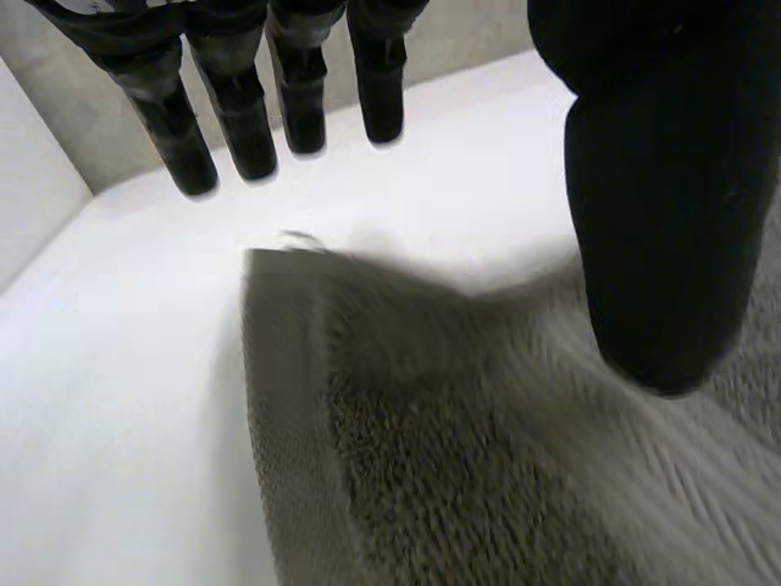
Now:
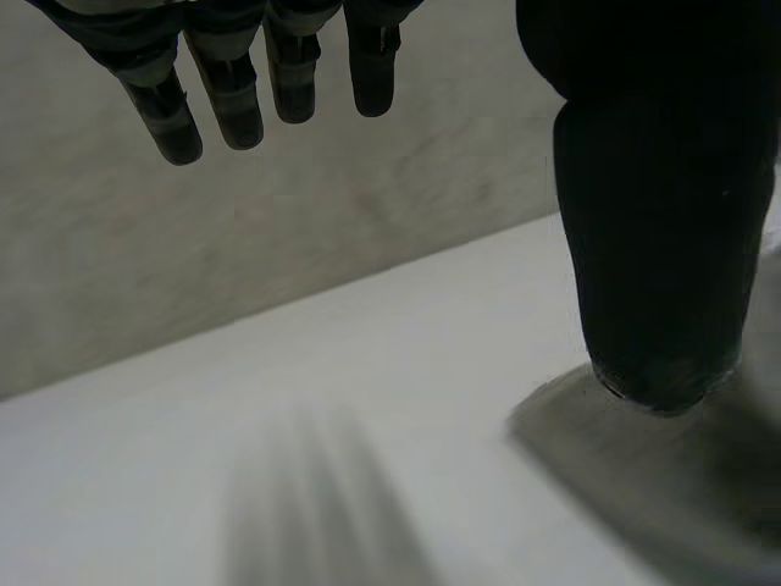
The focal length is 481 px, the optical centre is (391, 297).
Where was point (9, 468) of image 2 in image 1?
[170, 229]
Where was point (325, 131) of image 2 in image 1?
out of view
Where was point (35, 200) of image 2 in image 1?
out of view
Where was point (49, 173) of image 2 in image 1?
out of view
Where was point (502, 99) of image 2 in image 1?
out of view
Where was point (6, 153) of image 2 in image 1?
out of view
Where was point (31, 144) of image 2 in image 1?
out of view
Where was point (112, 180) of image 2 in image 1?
out of view
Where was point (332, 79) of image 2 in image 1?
out of view
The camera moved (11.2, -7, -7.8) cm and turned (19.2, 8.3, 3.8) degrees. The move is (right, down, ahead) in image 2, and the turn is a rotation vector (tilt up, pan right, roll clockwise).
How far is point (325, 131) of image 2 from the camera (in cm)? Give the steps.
Match in image 1: out of view, so can't triangulate
Estimated depth ≈ 67.4 cm
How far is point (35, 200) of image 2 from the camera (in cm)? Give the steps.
Match in image 1: out of view, so can't triangulate
Estimated depth ≈ 58.1 cm
